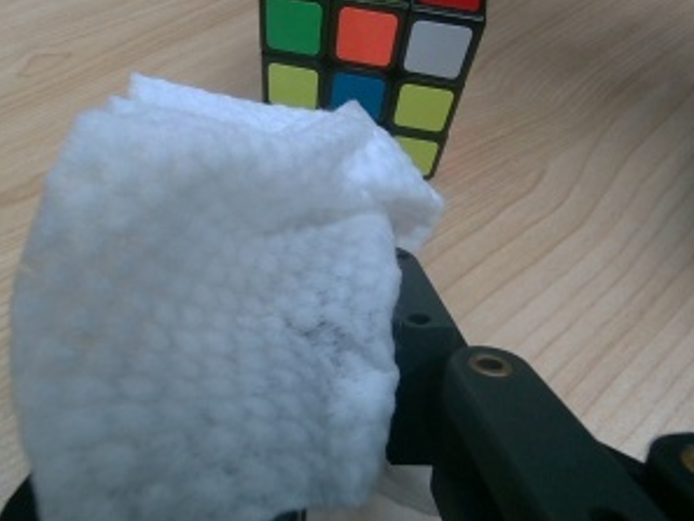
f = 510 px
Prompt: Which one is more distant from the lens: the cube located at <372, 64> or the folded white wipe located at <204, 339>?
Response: the cube

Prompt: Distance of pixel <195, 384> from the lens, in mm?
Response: 62 mm

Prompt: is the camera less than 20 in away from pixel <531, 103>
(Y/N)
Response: Y

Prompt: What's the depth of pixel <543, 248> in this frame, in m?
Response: 0.158 m

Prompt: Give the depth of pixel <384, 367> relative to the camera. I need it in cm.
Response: 7.5 cm

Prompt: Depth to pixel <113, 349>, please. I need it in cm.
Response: 6.1 cm

